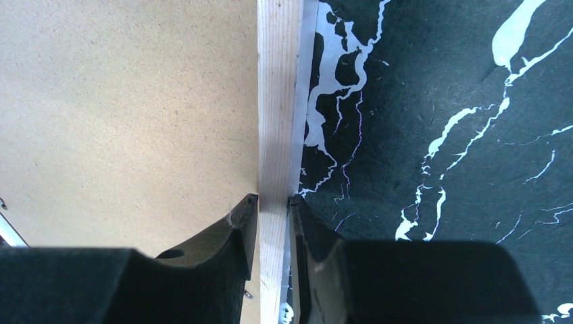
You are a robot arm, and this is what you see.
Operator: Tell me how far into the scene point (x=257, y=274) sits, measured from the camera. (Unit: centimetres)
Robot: Point (x=257, y=274) sits about 21.8 cm away.
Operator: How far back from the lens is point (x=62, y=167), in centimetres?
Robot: Point (x=62, y=167) sits about 21.3 cm away.
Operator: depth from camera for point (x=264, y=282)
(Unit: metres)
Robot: About 0.200 m.
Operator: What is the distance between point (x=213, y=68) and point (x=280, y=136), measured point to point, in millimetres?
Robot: 40 mm
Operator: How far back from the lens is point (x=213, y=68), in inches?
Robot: About 4.8 in from the camera.
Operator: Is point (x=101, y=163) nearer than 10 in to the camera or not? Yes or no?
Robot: Yes
